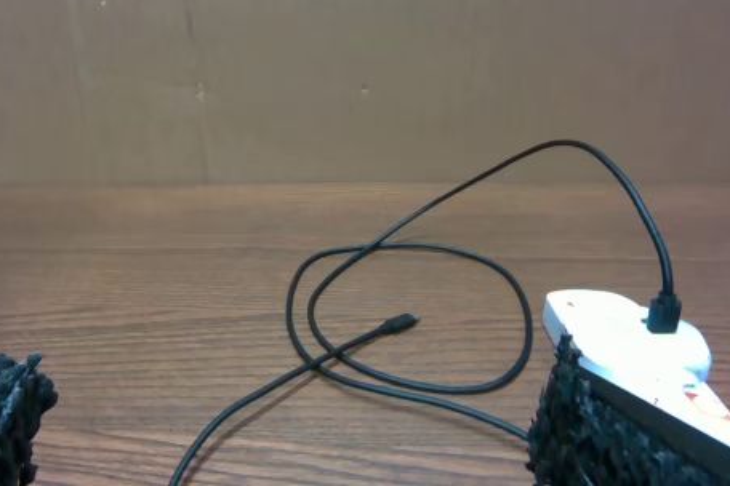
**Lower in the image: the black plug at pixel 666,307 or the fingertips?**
the fingertips

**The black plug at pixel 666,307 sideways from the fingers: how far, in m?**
right: 0.20 meters

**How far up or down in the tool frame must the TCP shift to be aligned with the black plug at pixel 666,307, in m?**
down: 0.10 meters

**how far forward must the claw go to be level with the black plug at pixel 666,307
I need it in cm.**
about 16 centimeters

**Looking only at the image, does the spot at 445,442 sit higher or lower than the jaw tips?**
lower

